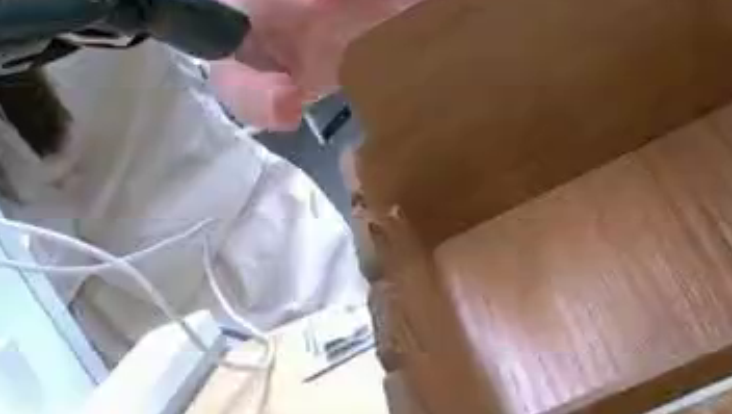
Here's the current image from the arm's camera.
How far off is pixel <500, 240> from whoever took this picture? -> 25.5 cm
How far do you reckon pixel <443, 75> is from pixel <641, 117>? -> 5.5 cm
depth from camera for pixel <443, 75> -> 25.4 cm
